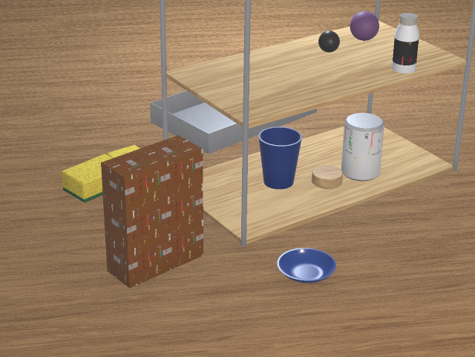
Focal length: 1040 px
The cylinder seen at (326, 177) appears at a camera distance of 1.9 m.
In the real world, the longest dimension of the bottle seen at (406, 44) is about 0.1 m.
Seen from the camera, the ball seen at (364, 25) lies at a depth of 1.9 m.
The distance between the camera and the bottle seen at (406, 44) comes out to 1.8 m.
